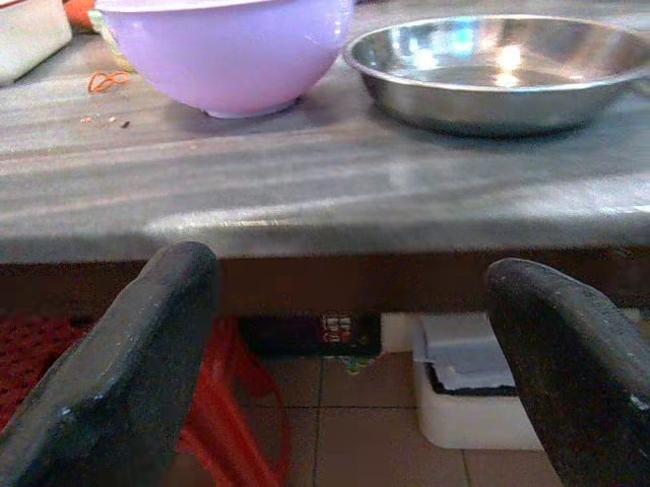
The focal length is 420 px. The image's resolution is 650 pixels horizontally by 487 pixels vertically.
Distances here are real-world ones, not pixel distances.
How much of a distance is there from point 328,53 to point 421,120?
0.218 ft

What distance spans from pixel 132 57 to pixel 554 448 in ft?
0.770

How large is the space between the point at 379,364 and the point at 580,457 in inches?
36.93

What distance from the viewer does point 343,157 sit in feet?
0.673

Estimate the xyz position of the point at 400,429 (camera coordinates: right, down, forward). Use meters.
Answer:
(0.149, 0.383, 0.843)

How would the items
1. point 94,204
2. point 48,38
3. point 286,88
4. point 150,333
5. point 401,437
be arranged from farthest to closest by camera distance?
point 401,437 → point 48,38 → point 286,88 → point 94,204 → point 150,333

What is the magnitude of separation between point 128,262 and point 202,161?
68 mm

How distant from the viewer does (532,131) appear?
19.4 centimetres

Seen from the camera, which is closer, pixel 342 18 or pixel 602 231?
pixel 602 231

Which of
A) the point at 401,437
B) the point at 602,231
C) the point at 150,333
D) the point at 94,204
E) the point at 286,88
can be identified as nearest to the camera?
the point at 150,333

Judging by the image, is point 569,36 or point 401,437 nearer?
point 569,36

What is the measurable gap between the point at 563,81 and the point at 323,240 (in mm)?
184

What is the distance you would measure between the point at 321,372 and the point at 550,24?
33.35 inches

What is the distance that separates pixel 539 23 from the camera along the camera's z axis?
0.252 meters

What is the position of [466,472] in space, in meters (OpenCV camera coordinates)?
(0.261, 0.431, 0.770)

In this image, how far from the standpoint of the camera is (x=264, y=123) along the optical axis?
0.812 ft

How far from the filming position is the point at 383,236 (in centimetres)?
16.3

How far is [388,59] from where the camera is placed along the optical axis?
0.856ft

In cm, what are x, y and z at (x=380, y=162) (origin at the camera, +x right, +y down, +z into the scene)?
(2.5, -3.8, 19.8)

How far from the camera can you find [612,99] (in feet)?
0.617

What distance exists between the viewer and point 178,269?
0.082 meters

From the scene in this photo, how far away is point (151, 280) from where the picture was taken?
0.252 ft

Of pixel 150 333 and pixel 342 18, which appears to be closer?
pixel 150 333
